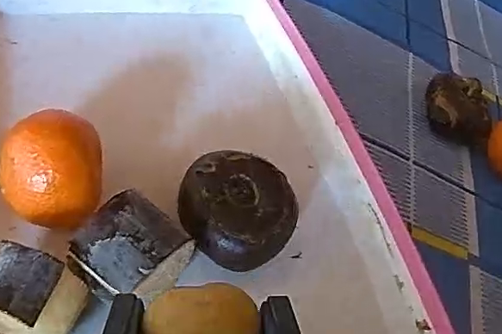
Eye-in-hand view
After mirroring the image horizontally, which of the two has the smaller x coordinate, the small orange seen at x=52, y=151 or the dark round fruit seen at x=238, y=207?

the dark round fruit

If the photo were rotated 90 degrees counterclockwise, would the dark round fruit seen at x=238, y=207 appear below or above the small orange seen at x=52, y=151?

above

